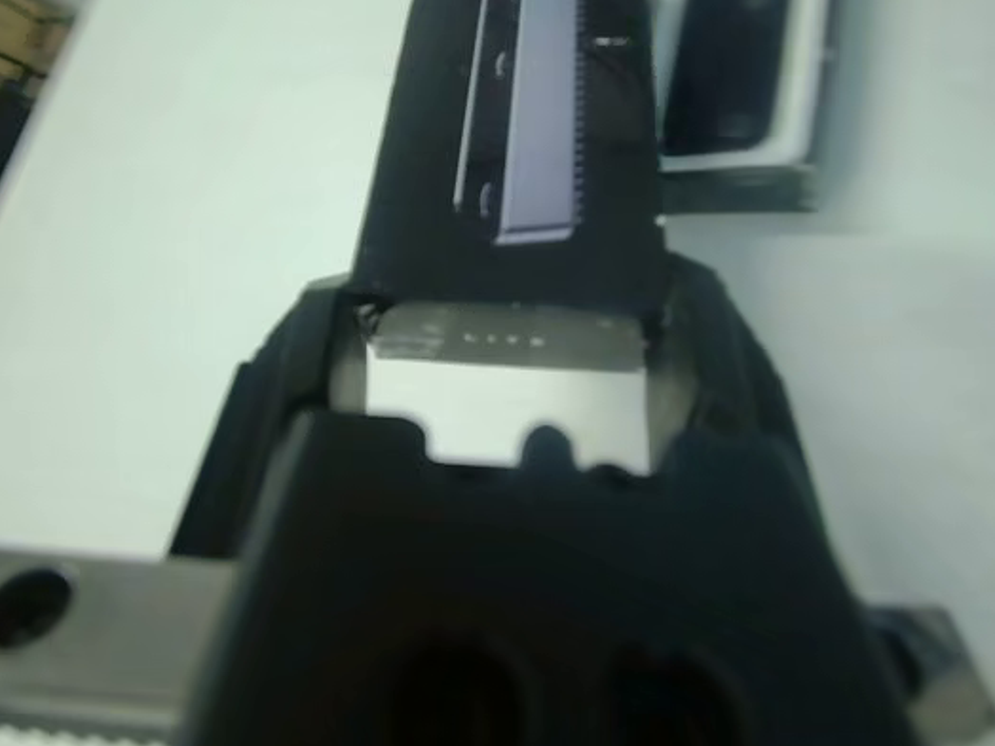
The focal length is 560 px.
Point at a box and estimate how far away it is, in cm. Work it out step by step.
Position in the image: (517, 194)
Edge pixels: (383, 137), (656, 145)
Span in the image = sqrt((656 - 383)^2 + (145 - 137)^2) = 273 px
Physical span ≈ 5.1 cm
Depth = focal length * physical span / span in the image = 560 * 5.1 / 273 = 10.5 cm
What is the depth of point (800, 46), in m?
0.129
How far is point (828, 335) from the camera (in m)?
0.127
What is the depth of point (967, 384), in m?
0.112
